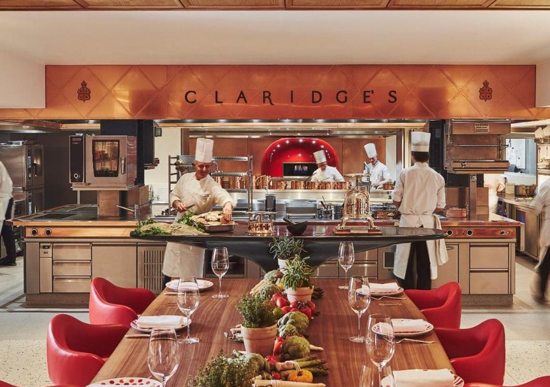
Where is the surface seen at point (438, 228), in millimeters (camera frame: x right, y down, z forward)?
(1815, 385, 7179)

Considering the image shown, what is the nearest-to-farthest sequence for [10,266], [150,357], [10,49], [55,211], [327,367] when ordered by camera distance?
[150,357] < [327,367] < [10,49] < [55,211] < [10,266]

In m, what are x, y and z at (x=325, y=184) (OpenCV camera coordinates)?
(0.68, -0.12, 8.75)

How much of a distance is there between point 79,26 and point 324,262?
3.01 meters

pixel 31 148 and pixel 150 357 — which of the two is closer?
pixel 150 357

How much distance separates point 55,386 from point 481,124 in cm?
651

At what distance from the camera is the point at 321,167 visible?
9.97m

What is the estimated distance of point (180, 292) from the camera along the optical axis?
3.02 metres

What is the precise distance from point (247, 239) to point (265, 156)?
5572mm

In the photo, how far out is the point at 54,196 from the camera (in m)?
13.4

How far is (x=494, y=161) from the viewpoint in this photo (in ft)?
26.4

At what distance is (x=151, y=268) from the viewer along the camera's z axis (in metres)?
7.55

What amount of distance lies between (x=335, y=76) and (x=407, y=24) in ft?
7.85

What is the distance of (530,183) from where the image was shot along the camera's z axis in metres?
12.1

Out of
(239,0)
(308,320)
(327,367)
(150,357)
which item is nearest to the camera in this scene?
(150,357)

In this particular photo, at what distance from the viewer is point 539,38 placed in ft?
20.2

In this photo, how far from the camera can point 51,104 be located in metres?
8.09

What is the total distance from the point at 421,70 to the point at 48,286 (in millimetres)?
5099

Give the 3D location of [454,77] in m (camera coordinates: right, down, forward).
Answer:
(2.19, -1.41, 7.89)

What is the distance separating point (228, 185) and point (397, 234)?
3.48 metres

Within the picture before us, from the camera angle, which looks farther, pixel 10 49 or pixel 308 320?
pixel 10 49

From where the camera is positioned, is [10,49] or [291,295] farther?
[10,49]

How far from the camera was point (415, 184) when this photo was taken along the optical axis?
23.2ft
